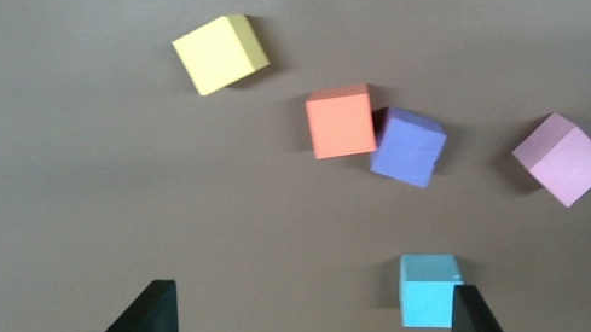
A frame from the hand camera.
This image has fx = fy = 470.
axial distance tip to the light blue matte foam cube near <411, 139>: 30.9 centimetres.
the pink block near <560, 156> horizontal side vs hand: Right.
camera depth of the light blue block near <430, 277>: 52.1 centimetres.
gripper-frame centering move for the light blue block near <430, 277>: 10.6 centimetres to the right, 13.0 centimetres down.
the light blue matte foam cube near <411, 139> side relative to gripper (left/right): Right.
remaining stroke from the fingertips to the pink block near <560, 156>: 30.1 centimetres.
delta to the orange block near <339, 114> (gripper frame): 0.4 centimetres to the right, 5.3 centimetres up, 30.6 centimetres forward.
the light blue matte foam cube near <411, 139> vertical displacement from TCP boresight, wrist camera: 2.8 centimetres up.
